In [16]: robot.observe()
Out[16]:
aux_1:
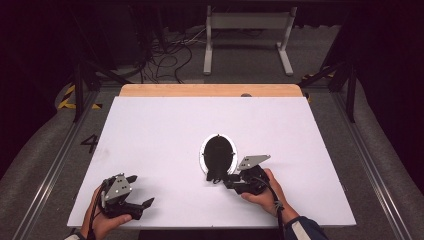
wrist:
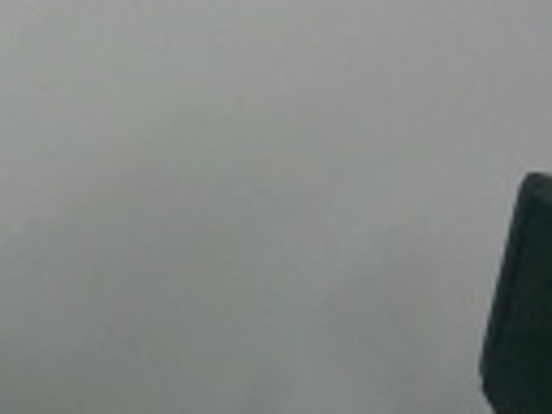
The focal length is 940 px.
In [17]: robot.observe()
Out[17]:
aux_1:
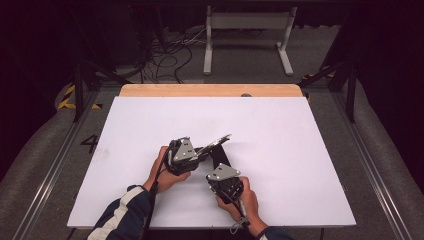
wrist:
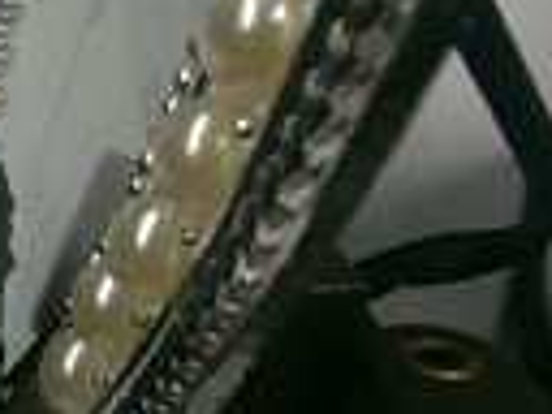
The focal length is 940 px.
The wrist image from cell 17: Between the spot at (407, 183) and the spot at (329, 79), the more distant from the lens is the spot at (407, 183).
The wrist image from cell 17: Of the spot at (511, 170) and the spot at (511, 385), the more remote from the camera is the spot at (511, 170).
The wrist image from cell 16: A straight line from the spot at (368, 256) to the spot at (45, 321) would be 47 millimetres long.
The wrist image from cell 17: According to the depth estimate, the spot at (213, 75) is 77 millimetres from the camera.
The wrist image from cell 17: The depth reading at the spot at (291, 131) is 73 millimetres.
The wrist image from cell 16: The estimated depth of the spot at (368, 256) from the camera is 140 millimetres.
